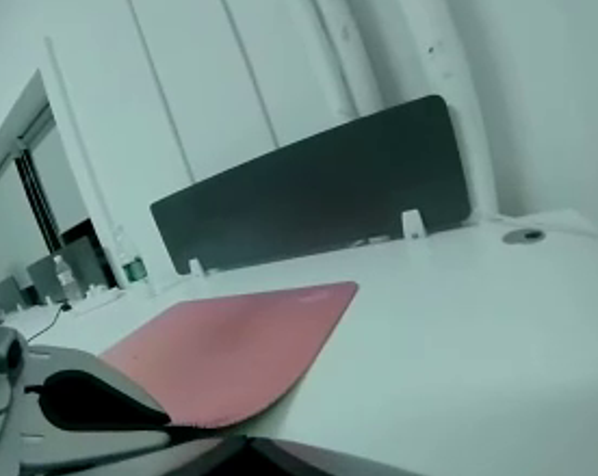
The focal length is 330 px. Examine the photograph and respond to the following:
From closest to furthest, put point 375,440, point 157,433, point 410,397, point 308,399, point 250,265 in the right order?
point 157,433
point 375,440
point 410,397
point 308,399
point 250,265

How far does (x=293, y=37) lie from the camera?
73.1 cm

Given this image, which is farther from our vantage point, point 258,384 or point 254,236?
point 254,236

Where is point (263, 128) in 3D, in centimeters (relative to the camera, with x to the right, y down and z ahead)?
(-8.7, -28.2, 82.9)

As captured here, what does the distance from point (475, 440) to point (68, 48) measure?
1529 millimetres

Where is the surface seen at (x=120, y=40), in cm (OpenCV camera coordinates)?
(-55.1, -66.2, 90.0)

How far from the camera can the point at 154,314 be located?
26.38 inches

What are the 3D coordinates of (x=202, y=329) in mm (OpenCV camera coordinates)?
(-158, 151, 510)

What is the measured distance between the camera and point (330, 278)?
1.882 ft

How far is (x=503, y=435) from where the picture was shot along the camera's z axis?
176 mm

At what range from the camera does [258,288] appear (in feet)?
2.089

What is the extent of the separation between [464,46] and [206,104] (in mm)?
641

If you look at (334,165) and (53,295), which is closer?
(334,165)

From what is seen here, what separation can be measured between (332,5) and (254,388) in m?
0.717

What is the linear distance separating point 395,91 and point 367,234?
0.315 m

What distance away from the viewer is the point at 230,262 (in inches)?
33.38

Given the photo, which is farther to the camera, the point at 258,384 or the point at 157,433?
the point at 258,384

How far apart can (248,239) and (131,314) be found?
0.356m

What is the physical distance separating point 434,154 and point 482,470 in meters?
0.529

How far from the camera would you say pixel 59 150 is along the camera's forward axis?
1.404m

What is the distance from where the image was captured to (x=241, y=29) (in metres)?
0.766

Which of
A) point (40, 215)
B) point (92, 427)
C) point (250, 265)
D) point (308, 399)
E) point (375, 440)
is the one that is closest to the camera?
point (92, 427)

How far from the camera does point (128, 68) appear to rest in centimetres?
92.0
